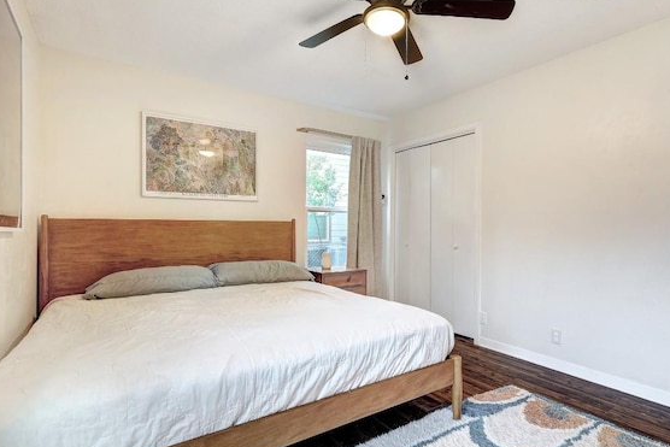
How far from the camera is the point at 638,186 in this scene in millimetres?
2349

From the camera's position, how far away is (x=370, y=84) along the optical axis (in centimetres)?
346

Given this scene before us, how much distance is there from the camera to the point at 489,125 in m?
3.33

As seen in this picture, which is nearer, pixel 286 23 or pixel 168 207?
pixel 286 23

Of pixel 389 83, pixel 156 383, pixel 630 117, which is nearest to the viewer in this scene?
pixel 156 383

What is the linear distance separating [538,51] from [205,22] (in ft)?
7.86

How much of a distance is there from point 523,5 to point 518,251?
6.13ft

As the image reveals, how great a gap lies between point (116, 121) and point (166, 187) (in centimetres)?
64

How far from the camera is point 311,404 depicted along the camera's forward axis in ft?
5.09

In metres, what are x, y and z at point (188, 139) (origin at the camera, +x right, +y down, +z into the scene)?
(-1.30, -0.76, 3.35)

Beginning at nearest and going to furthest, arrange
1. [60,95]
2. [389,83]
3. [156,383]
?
1. [156,383]
2. [60,95]
3. [389,83]

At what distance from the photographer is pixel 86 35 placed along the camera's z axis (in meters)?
2.68

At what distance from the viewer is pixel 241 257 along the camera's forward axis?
11.4ft

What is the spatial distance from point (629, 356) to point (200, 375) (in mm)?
2732

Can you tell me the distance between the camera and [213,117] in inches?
137

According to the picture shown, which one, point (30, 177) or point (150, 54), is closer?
point (30, 177)

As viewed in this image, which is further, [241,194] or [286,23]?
[241,194]

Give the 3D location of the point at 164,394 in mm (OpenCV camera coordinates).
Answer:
(-570, 576, 1244)

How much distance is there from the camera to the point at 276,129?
3835 millimetres

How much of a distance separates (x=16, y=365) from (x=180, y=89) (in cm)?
263

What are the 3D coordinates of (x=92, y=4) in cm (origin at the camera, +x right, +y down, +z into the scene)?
(-146, -133, 232)

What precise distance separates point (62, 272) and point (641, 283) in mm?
4086

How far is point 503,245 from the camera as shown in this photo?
3206mm
